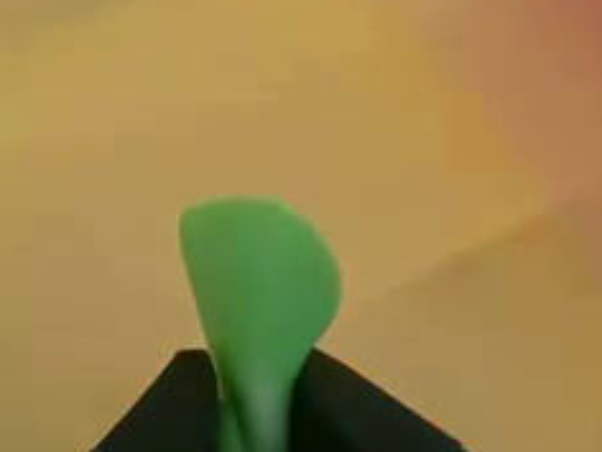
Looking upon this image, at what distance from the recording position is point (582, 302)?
0.18 meters

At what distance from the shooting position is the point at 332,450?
3.21 inches

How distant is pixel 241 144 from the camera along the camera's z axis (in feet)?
0.55

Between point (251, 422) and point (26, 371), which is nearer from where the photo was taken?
point (251, 422)

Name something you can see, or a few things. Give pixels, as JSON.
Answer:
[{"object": "green utensil", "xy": [261, 287]}]

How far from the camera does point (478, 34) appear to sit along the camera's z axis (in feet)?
0.63

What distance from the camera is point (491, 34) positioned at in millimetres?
194

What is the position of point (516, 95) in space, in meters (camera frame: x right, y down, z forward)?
(0.046, -0.028, 0.191)

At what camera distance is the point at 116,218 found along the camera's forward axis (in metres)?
0.15

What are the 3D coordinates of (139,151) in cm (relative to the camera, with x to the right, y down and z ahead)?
(-3.2, -1.5, 16.0)

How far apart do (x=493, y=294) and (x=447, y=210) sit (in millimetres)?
19

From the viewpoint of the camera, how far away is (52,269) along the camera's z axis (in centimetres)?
14.8

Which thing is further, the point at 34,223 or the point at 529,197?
the point at 529,197

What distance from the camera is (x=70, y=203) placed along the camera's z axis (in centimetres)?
15.3

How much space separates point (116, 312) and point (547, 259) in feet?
0.29

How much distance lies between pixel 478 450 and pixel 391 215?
0.157 ft

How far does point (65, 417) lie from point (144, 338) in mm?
20

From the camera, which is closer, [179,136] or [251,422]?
[251,422]
